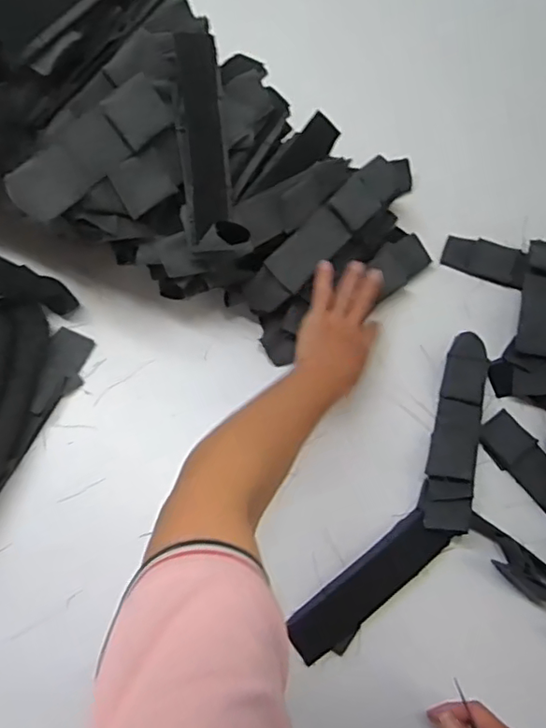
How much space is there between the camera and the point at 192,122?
1.707 feet

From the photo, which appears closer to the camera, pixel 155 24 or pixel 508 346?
pixel 155 24

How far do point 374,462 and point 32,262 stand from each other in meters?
0.46

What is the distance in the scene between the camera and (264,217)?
58.7cm

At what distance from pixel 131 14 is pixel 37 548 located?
0.52 metres

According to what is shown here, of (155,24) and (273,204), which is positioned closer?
(155,24)

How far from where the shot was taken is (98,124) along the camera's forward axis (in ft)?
1.58

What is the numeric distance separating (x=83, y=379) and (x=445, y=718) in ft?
1.57

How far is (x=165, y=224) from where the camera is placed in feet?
1.84

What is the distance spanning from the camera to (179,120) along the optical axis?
52.0 cm

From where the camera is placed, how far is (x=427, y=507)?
58.0 cm

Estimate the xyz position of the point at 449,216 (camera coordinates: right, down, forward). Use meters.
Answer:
(0.256, -0.214, 0.829)

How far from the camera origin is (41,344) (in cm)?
62.3

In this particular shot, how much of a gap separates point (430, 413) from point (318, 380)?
0.21 metres

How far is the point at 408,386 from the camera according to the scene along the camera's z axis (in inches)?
25.66

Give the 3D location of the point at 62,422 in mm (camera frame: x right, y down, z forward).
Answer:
(-228, 63, 616)

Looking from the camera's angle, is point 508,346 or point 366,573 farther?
point 508,346

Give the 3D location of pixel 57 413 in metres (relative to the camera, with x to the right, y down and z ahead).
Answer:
(-0.234, 0.053, 0.619)

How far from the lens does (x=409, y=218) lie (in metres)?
0.73

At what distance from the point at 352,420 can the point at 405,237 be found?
0.756 feet

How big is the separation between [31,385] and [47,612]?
0.756ft

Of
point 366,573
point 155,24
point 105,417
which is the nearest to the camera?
point 155,24

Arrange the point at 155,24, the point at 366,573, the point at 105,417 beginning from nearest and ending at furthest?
the point at 155,24
the point at 366,573
the point at 105,417
